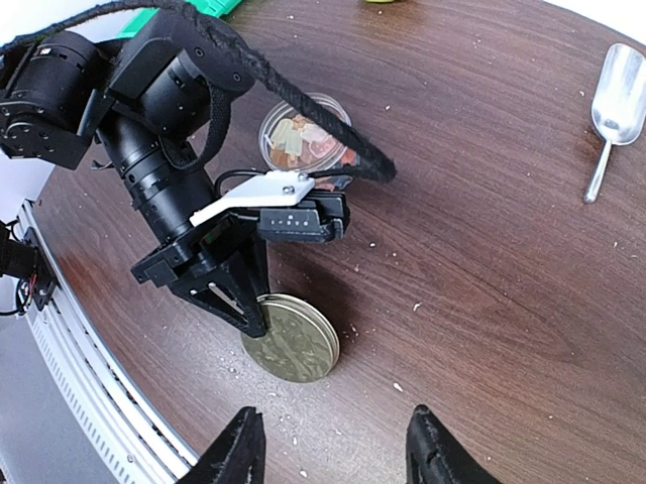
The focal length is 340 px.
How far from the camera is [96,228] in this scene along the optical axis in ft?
1.406

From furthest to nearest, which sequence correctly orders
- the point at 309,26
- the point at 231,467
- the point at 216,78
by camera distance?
1. the point at 309,26
2. the point at 216,78
3. the point at 231,467

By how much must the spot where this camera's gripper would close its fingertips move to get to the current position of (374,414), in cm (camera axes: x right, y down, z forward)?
(3.7, 9.0, 16.4)

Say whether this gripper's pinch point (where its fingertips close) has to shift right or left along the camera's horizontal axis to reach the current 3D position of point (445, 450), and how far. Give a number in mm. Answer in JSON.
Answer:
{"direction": "right", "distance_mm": 25}

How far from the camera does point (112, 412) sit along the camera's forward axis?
0.326 metres

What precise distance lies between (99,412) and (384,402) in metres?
0.356

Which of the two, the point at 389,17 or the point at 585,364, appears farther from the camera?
the point at 389,17

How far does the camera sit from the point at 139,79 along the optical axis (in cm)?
15.7

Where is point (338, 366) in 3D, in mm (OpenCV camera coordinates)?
(9, 107, 277)

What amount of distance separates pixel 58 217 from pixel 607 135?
78.3 centimetres

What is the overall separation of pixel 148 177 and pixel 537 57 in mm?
414

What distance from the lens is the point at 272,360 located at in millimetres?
265

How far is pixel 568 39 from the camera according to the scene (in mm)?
302

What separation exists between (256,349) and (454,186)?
0.734 ft

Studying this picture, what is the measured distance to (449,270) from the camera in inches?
10.81

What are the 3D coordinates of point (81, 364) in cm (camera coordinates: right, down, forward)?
(-33.9, 17.1, 36.4)

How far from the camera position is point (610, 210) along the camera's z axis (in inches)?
9.52

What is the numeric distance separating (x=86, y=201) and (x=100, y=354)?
253mm

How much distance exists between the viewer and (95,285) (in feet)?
1.295

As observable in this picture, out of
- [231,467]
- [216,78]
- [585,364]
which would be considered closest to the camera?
[231,467]

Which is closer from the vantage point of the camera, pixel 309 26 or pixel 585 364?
pixel 585 364

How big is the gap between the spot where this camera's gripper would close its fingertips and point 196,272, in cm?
15.1

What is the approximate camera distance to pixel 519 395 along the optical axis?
0.226 meters

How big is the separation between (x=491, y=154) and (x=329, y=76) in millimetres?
209

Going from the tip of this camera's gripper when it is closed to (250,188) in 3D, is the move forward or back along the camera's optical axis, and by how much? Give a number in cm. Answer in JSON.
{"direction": "forward", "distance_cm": 11.5}

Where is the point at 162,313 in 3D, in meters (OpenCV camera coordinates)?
(-0.185, 0.082, 0.346)

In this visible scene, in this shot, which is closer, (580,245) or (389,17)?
(580,245)
